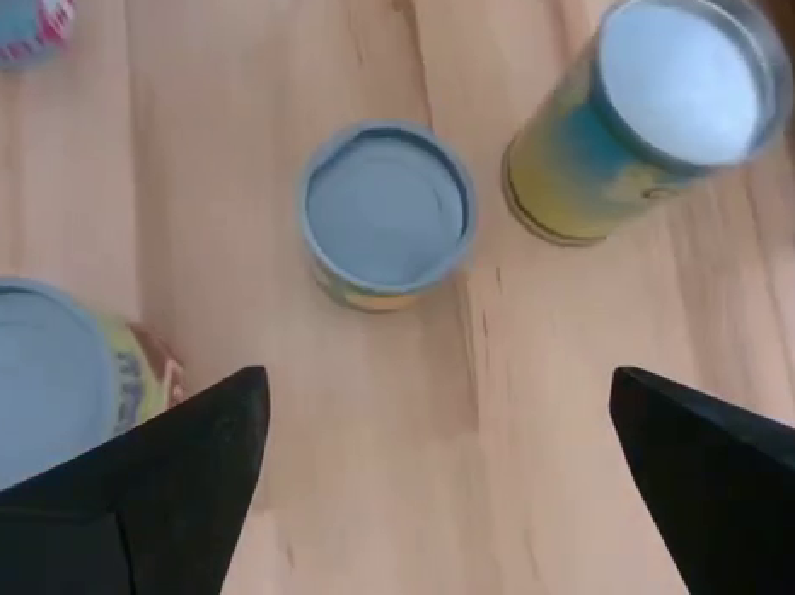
To line up with the colourful can near [388, 210], the gripper must shift left.
The colourful can near [388, 210] appears at a camera distance of 19.7 centimetres.
